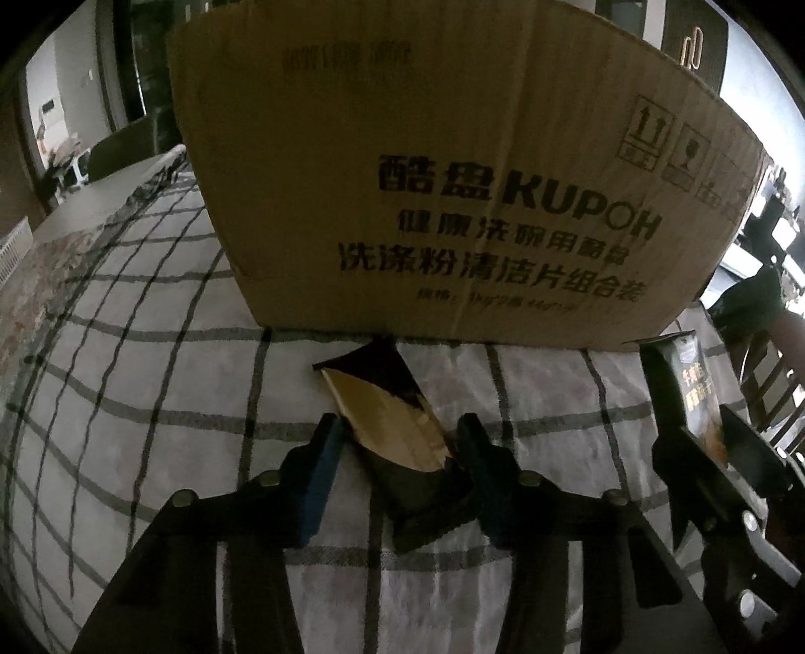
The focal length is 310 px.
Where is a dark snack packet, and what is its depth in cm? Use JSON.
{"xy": [428, 496], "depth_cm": 10.0}
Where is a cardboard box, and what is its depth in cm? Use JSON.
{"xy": [498, 171], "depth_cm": 7.6}
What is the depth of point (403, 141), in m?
0.071
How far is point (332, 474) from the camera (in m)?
0.101
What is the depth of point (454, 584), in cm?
8.8
